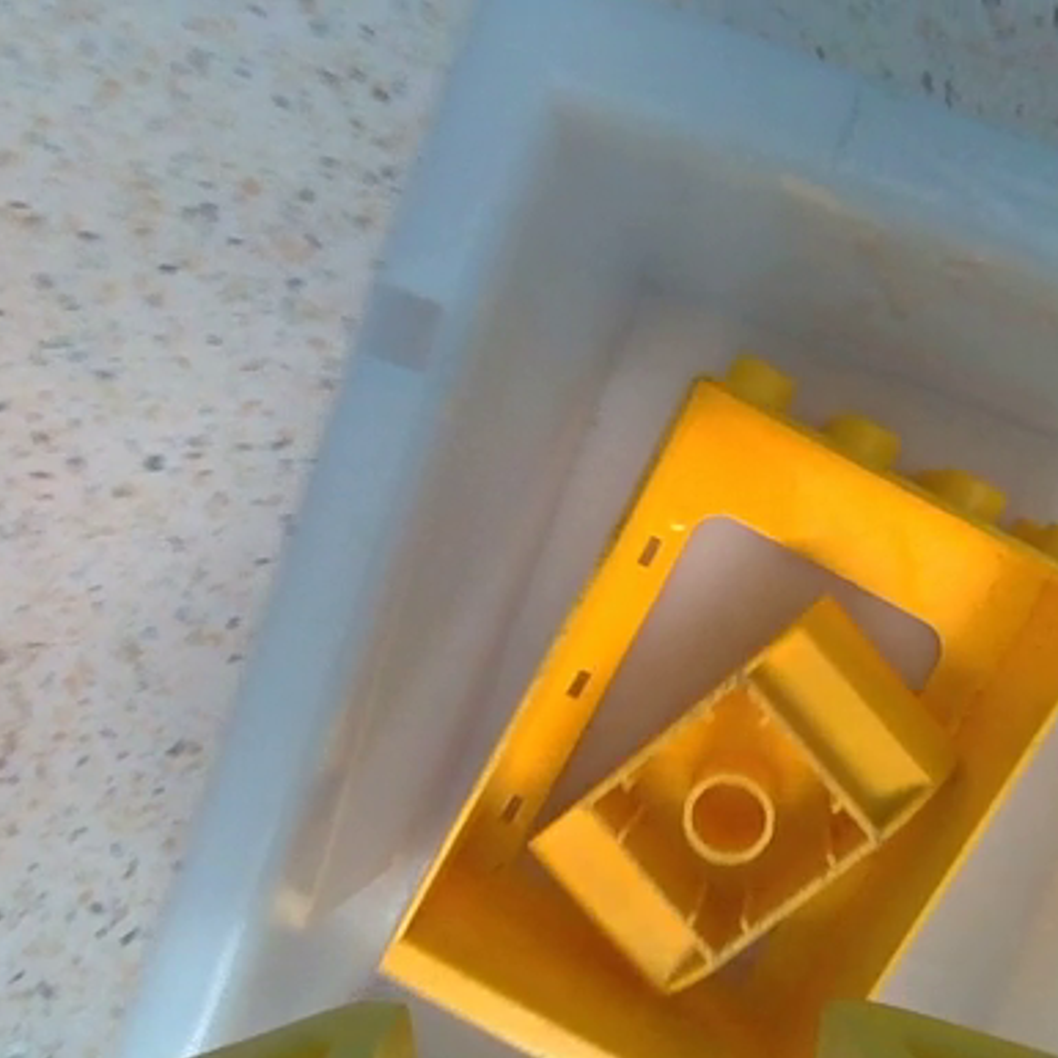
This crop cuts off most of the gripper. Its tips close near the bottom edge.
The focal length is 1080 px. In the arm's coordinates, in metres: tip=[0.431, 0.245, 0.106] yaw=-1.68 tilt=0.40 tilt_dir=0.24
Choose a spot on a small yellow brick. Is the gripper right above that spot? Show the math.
Small yellow brick: pixel (740, 814)
Where the gripper would land: (676, 851)
Gap right in the picture ≈ 0.010 m
Gap up in the picture ≈ 0.005 m
Picture right, in the arm's axes = (cos(yaw), sin(yaw)) = (cos(-1.68), sin(-1.68)) = (-0.109, -0.994)
Picture up, in the arm's axes = (-sin(yaw), cos(yaw)) = (0.994, -0.109)
Move = gap right × picture right + gap up × picture up = 0.010 × (-0.109, -0.994) + 0.005 × (0.994, -0.109) = (0.004, -0.010) m
New position = tip + move = (0.431, 0.245) + (0.004, -0.010) = (0.435, 0.235) m
Length of the move = √(0.004² + (-0.010)²) = 0.011 m
Lined up (within 0.02 m)? 0.011 < 0.02, so yes
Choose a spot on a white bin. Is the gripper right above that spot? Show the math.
White bin: pixel (622, 141)
Where the gripper would land: (676, 851)
Gap right in the picture ≈ 0.000 m
Gap up in the picture ≈ 0.082 m
Picture right, in the arm's axes = (cos(yaw), sin(yaw)) = (cos(-1.68), sin(-1.68)) = (-0.109, -0.994)
Picture up, in the arm's axes = (-sin(yaw), cos(yaw)) = (0.994, -0.109)
Move = gap right × picture right + gap up × picture up = 0.000 × (-0.109, -0.994) + 0.082 × (0.994, -0.109) = (0.082, -0.009) m
New position = tip + move = (0.431, 0.245) + (0.082, -0.009) = (0.513, 0.236) m
Length of the move = √(0.082² + (-0.009)²) = 0.082 m
Lined up (within 0.02 m)? 0.082 ≥ 0.02, so no
